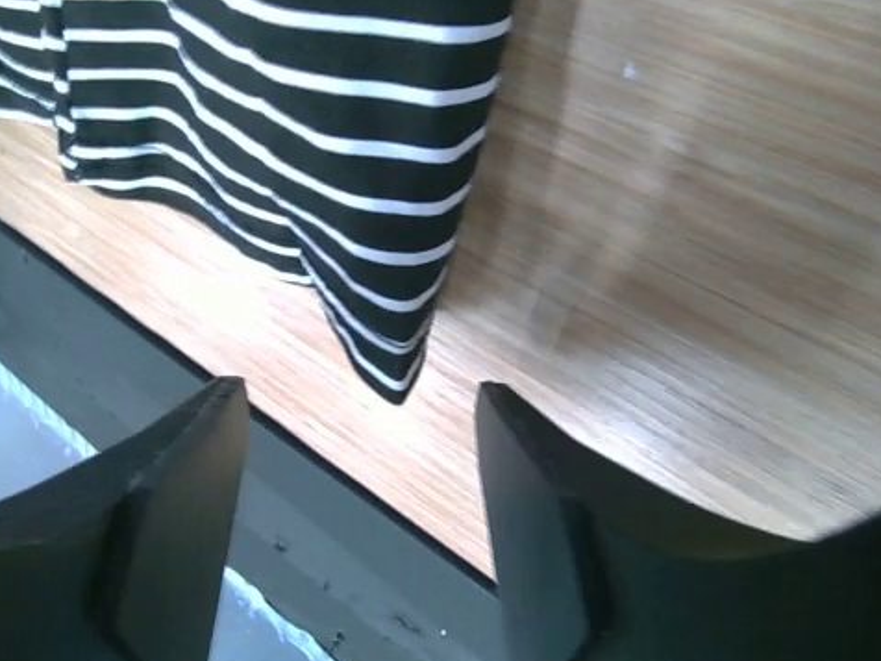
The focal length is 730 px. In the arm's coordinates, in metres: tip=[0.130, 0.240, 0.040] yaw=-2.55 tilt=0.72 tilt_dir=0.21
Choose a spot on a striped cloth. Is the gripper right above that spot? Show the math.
Striped cloth: pixel (254, 45)
Where the gripper would land: (389, 364)
Gap right in the image ≈ -0.030 m
Gap up in the image ≈ 0.063 m
Image right, in the arm's axes = (cos(yaw), sin(yaw)) = (cos(-2.55), sin(-2.55)) = (-0.830, -0.558)
Image up, in the arm's axes = (-sin(yaw), cos(yaw)) = (0.558, -0.830)
Move = gap right × image right + gap up × image up = -0.030 × (-0.830, -0.558) + 0.063 × (0.558, -0.830) = (0.060, -0.036) m
Target = tip + move = (0.130, 0.240) + (0.060, -0.036) = (0.190, 0.204) m
Distance to move = √(0.060² + (-0.036)²) = 0.070 m
Lined up (within 0.02 m)? 0.070 ≥ 0.02, so no
